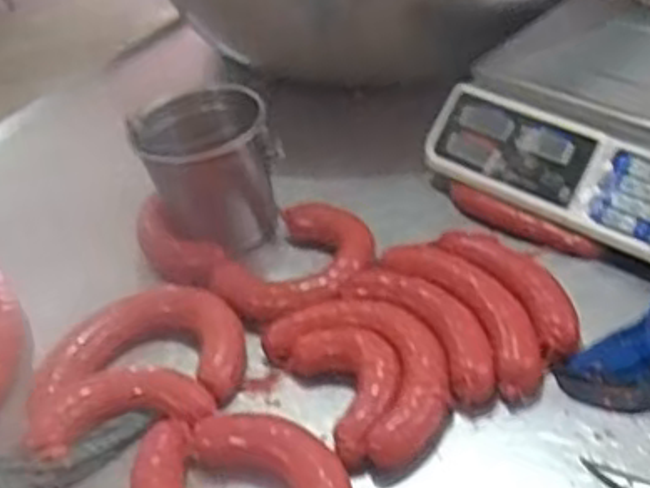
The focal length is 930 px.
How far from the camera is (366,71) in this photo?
1.14 metres

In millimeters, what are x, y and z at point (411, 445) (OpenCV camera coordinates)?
(68, 156, 732)

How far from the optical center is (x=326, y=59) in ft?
3.78

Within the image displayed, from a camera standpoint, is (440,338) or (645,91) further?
(645,91)

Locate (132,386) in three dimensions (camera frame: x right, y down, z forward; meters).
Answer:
(-0.157, 0.117, 0.805)

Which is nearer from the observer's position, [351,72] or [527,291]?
[527,291]

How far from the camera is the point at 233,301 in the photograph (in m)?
0.89

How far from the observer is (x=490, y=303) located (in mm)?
809

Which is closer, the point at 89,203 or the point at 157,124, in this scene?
the point at 157,124

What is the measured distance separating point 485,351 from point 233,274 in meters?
0.26

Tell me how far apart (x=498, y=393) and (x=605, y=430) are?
0.295ft

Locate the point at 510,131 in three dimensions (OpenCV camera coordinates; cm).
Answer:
(18.7, -11.4, 92.7)

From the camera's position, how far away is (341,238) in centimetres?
91.9

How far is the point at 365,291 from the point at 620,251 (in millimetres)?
237

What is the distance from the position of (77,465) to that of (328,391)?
20.7 centimetres

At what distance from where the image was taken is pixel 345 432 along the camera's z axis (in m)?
0.75

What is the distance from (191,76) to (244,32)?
5.10 inches

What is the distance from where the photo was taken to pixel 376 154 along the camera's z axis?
114.7 centimetres

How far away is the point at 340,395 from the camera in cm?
81.3

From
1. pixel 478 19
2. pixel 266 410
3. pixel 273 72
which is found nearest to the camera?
pixel 266 410

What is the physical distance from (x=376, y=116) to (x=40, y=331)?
1.501 feet

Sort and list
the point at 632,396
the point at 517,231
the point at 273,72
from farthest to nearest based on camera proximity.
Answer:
the point at 273,72, the point at 517,231, the point at 632,396

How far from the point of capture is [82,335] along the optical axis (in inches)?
34.41
